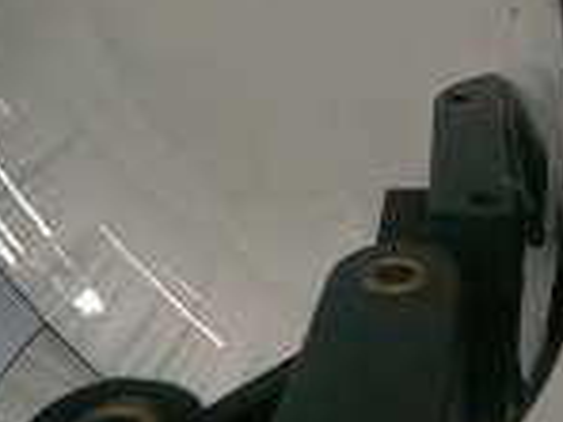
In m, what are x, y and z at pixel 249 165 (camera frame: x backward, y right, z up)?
(-0.176, -0.006, 0.010)

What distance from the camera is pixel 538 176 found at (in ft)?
0.299

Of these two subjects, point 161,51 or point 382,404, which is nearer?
point 382,404

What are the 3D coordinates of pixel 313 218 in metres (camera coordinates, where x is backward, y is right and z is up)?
(-0.167, 0.007, -0.001)

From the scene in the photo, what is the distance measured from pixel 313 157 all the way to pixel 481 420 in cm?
8.8

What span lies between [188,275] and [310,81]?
0.062 m

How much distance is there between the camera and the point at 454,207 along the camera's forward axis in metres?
0.076

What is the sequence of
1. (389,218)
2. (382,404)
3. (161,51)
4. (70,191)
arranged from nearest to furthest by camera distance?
(382,404)
(389,218)
(161,51)
(70,191)

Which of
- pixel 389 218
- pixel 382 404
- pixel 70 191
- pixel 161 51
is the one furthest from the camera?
pixel 70 191

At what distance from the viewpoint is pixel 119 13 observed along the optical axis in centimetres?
18.6

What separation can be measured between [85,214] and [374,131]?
0.090 meters

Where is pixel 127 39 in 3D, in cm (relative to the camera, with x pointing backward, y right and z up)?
(-18.8, -3.2, 3.7)

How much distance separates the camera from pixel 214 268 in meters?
0.190

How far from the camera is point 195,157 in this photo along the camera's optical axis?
0.187 metres

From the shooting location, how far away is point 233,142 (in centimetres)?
17.7

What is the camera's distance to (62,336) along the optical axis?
0.690 feet

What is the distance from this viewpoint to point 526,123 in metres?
0.095

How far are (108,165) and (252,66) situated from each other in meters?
0.052

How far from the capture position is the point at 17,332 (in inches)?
10.47

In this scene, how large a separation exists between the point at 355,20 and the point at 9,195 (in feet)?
0.367

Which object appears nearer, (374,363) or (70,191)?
(374,363)

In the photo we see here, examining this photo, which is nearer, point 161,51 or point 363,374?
point 363,374

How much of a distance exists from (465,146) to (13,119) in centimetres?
14.6
